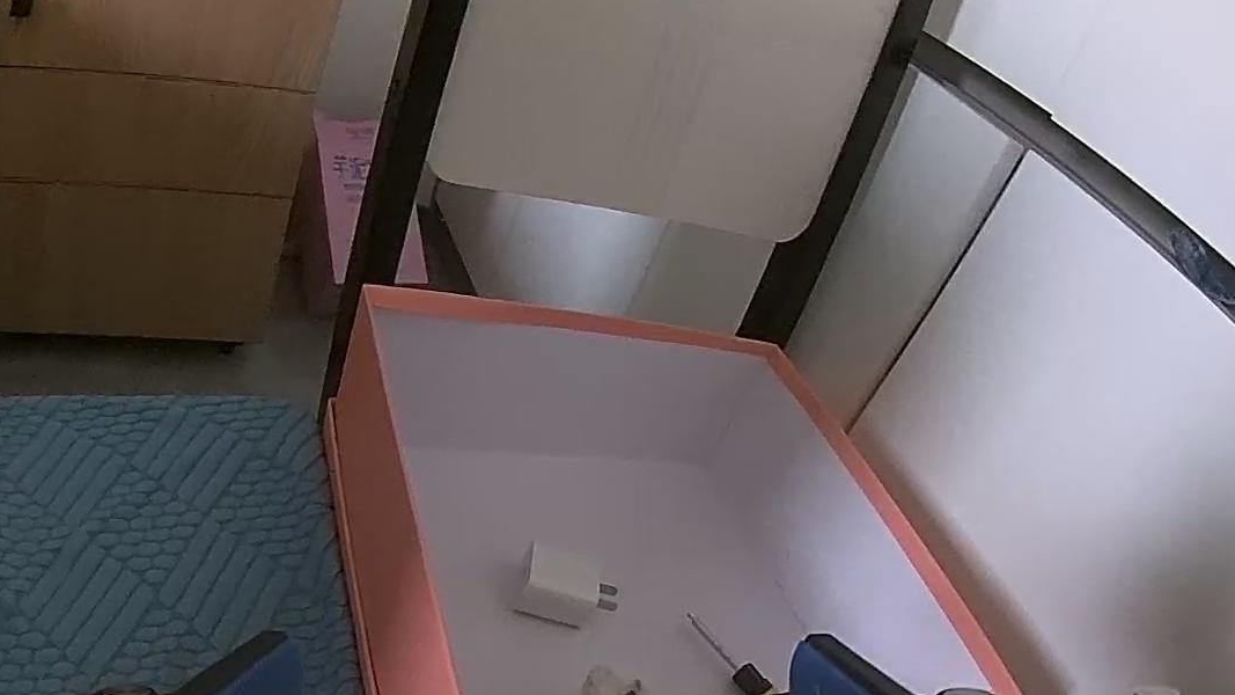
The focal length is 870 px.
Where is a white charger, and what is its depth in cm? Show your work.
Pixel: (561, 586)
Endpoints: (560, 623), (580, 554)
Size in pixels = sqrt((580 - 560)^2 + (623 - 554)^2) = 72 px
True size: about 4.2 cm
Depth = focal length * true size / size in pixels = 870 * 4.2 / 72 = 50.8 cm
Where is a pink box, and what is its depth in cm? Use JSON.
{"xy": [383, 643], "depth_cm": 39.2}
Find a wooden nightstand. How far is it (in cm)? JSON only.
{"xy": [145, 122], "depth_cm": 90.6}
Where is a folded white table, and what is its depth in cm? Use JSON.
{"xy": [666, 6], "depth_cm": 46.7}
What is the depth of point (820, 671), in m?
0.127
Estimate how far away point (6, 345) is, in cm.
103.1
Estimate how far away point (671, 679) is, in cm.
49.9
